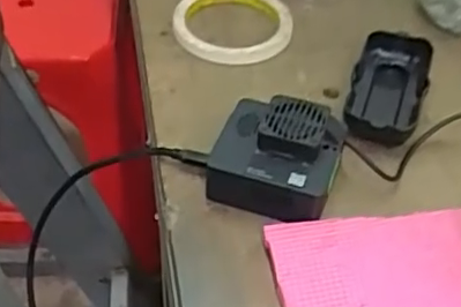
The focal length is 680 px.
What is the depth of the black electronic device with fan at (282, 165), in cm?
44.7
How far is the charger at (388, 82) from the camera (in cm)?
50.9
